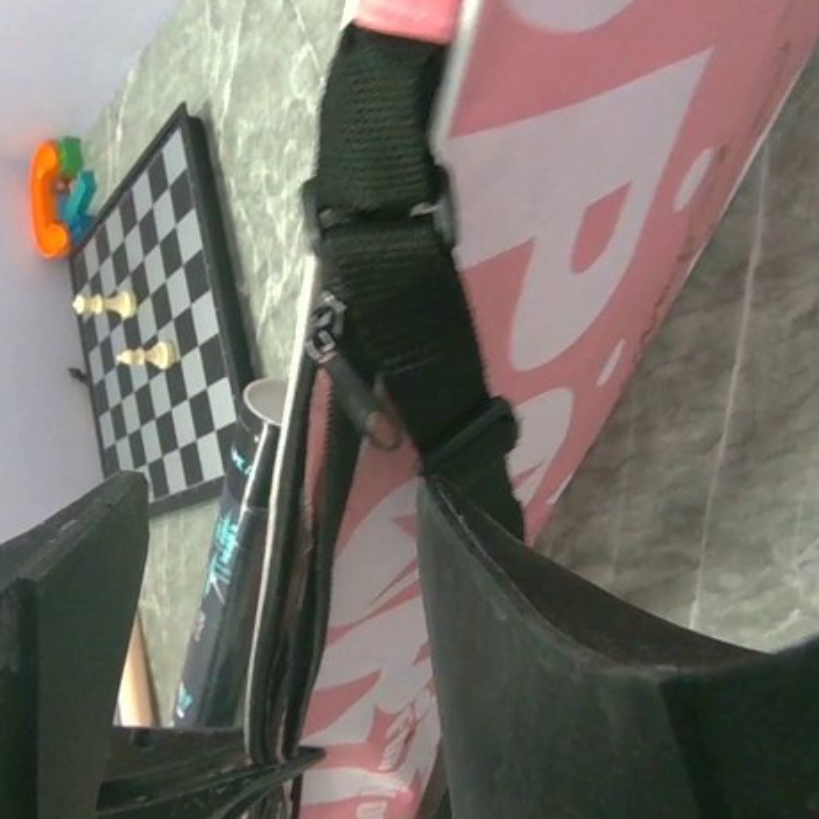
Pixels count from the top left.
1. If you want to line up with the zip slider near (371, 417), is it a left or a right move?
right
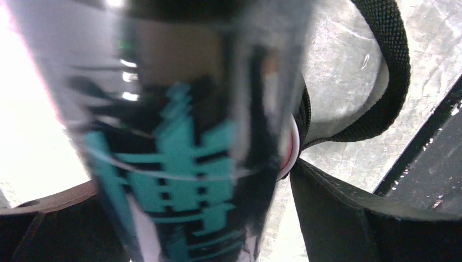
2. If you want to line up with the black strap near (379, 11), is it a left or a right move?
right
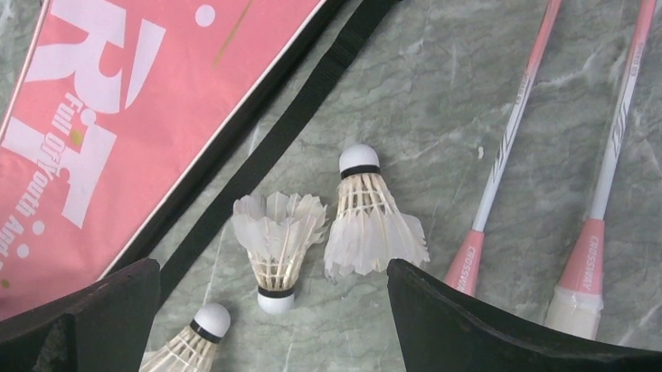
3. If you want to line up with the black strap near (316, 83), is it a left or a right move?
right
